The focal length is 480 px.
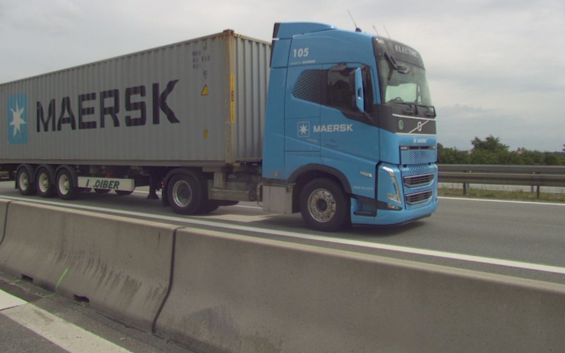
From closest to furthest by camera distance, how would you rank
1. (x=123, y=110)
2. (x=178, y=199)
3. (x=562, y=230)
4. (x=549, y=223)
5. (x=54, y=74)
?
(x=562, y=230) < (x=549, y=223) < (x=178, y=199) < (x=123, y=110) < (x=54, y=74)

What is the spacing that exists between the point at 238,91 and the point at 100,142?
5.28 metres

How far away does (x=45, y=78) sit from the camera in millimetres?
14631

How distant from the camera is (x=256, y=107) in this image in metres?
10.0

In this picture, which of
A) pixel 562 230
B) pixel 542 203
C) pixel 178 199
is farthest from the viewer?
pixel 542 203

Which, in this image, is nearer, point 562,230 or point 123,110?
point 562,230

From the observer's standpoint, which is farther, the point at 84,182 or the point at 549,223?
the point at 84,182

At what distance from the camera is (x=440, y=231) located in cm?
887

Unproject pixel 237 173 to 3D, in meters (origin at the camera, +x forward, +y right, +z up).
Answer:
(10.43, -0.99, 0.07)

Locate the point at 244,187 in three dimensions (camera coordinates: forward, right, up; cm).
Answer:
(989, -79, -23)

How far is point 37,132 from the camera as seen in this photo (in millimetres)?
15193

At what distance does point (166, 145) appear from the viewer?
37.2ft

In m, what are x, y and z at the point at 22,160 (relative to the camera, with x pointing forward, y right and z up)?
(15.78, -8.91, 0.53)

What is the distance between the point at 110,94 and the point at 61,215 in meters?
3.47

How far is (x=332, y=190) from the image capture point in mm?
10100

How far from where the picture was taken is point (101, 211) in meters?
11.7

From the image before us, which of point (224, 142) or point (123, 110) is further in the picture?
point (123, 110)

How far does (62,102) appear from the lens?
1414 cm

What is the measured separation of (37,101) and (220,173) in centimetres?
825

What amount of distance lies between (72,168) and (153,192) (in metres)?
4.20

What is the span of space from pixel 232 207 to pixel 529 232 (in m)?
5.53

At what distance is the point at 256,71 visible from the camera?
963 cm

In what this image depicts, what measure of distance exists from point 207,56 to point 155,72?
1.80m
